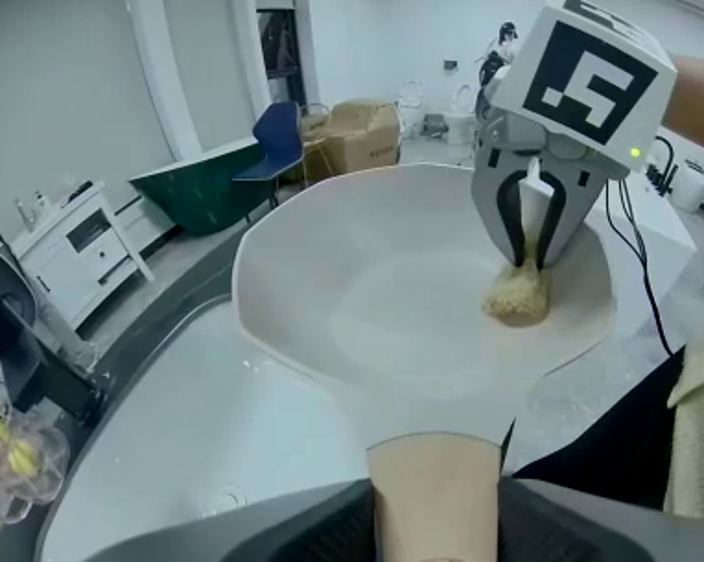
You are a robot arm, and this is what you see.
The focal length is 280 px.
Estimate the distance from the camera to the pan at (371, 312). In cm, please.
28.1 centimeters

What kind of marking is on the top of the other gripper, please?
A black and white square fiducial marker

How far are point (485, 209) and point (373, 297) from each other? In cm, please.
14.4 centimeters

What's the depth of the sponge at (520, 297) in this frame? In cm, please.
20.8 centimeters

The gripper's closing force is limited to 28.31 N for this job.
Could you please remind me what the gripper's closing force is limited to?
The gripper's closing force is limited to 28.31 N.

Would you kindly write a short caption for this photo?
Two grippers work over a large pale pan, one of them holding a scrubber inside it.

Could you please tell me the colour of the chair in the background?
Dark blue

